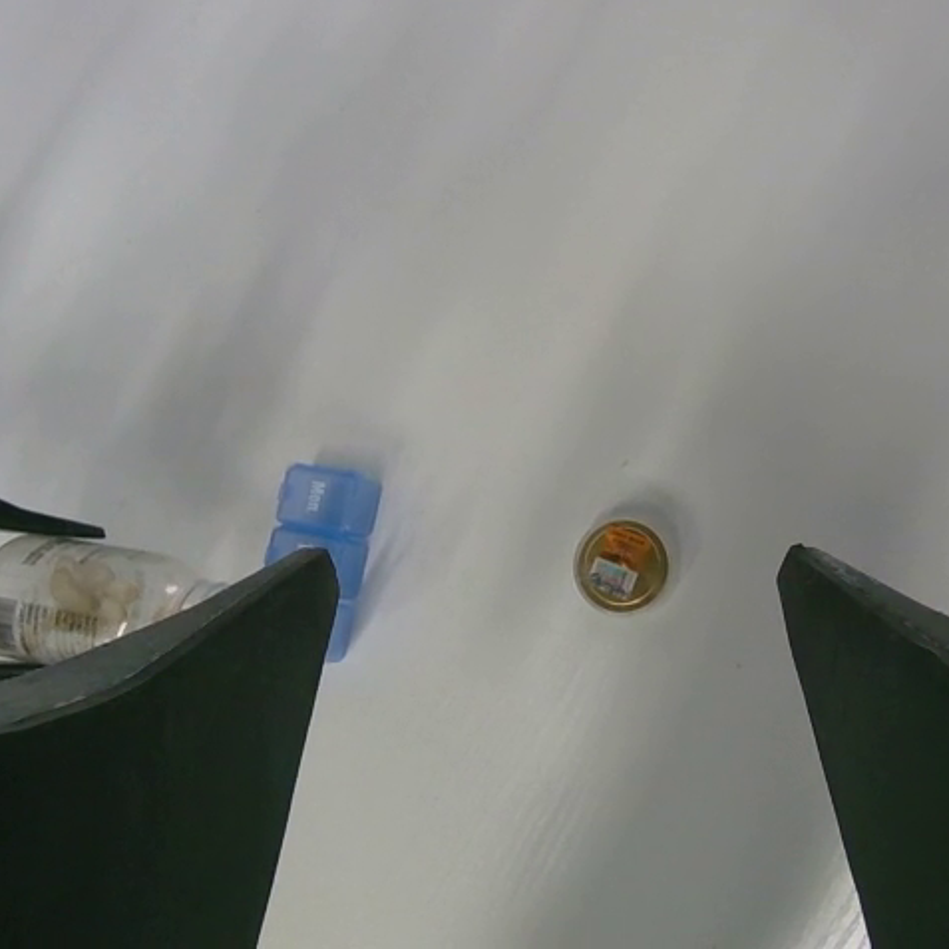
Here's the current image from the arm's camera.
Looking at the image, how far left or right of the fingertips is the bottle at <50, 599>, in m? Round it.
0.19 meters left.
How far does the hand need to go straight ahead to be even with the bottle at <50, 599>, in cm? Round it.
Approximately 6 centimeters.
